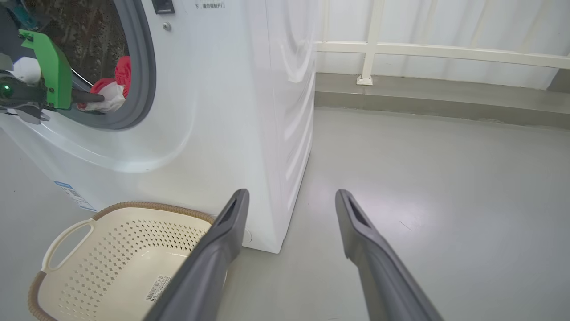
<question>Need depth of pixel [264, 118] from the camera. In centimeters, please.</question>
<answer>Somewhere near 24.6 centimeters.</answer>
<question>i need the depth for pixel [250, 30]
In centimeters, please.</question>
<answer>Its depth is about 18.5 centimeters.</answer>
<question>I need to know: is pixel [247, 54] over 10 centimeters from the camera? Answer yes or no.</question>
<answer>Yes.</answer>
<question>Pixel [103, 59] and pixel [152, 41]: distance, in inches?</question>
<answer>About 14.8 inches, straight-line.</answer>
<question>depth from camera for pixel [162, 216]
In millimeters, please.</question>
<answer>428 millimeters, roughly.</answer>
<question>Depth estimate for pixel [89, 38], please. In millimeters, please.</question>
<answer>Maybe 462 millimeters.</answer>
